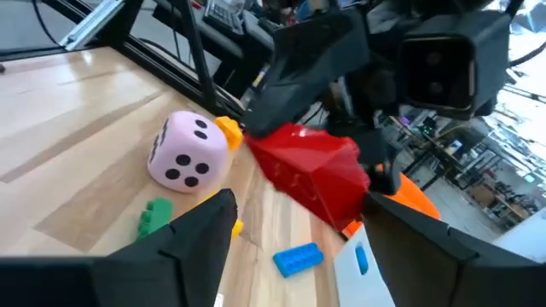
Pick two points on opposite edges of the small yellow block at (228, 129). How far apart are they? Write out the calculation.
Physical span ≈ 6.3 cm
Endpoints: (222, 117), (238, 145)
Span in pixels = √((238 − 222)² + (145 − 117)²) = 32 px
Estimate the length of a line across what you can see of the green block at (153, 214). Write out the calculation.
Physical span ≈ 3.6 cm
Endpoints: (139, 224), (171, 204)
Span in pixels = √((171 − 139)² + (224 − 204)²) = 38 px
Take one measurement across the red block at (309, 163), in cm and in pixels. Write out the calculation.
Physical span ≈ 3.1 cm
Endpoints: (289, 194), (329, 135)
Span in pixels = √((329 − 289)² + (194 − 135)²) = 71 px
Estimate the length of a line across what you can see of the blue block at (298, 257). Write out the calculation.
Physical span ≈ 3.2 cm
Endpoints: (294, 247), (303, 269)
Span in pixels = √((303 − 294)² + (269 − 247)²) = 24 px
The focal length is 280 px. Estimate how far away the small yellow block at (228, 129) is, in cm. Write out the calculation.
Depth = focal length × physical span / span in pixels = 280 × 6.3 / 32 = 55.1 cm
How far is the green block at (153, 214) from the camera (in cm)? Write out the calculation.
Depth = focal length × physical span / span in pixels = 280 × 3.6 / 38 = 26.5 cm
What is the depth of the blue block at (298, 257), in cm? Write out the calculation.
Depth = focal length × physical span / span in pixels = 280 × 3.2 / 24 = 37.3 cm
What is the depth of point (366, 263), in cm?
37.7
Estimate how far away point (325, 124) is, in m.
0.201
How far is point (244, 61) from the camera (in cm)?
95.8
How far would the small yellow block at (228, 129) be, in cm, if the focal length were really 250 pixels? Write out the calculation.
Depth = focal length × physical span / span in pixels = 250 × 6.3 / 32 = 49.2 cm
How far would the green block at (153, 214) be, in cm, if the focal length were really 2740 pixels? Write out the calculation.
Depth = focal length × physical span / span in pixels = 2740 × 3.6 / 38 = 259.6 cm
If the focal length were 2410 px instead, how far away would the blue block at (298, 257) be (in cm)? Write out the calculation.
Depth = focal length × physical span / span in pixels = 2410 × 3.2 / 24 = 321.3 cm
